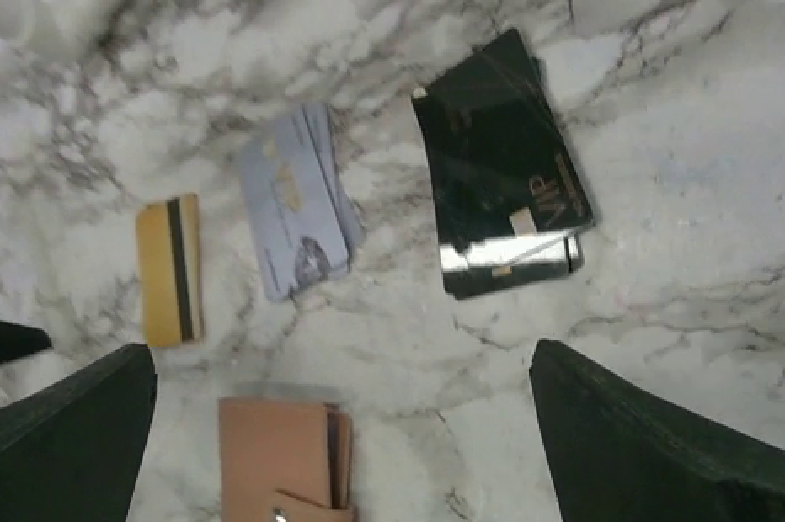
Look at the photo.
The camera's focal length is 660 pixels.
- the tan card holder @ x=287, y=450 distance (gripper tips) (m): 0.17
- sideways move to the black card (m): right: 0.06
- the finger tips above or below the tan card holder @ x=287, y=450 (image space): above
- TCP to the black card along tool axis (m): 0.10
